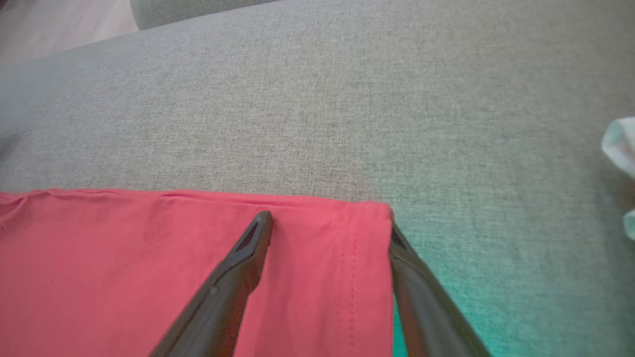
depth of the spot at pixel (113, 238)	12 centimetres.
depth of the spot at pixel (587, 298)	8 centimetres.
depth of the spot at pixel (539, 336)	8 centimetres.
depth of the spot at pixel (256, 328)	9 centimetres.
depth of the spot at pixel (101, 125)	16 centimetres.
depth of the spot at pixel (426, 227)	10 centimetres.
